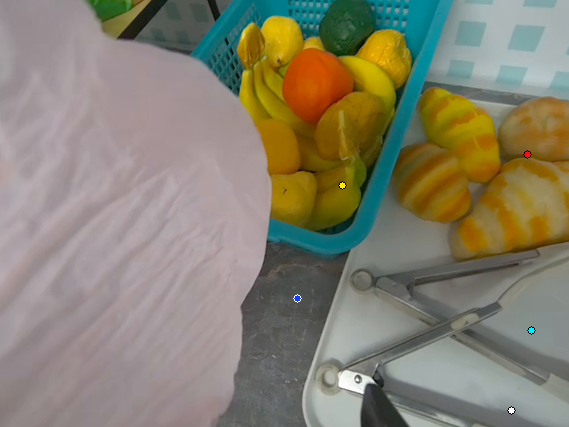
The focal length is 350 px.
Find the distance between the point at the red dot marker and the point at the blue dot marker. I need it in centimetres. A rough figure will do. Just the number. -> 26
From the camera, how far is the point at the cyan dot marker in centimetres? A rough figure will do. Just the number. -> 30
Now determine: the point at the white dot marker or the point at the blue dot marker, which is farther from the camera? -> point at the blue dot marker
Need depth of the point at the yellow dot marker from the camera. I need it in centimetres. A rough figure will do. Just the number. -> 33
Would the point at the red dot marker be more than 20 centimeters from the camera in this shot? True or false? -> true
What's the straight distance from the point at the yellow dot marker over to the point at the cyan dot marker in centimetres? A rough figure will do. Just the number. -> 19
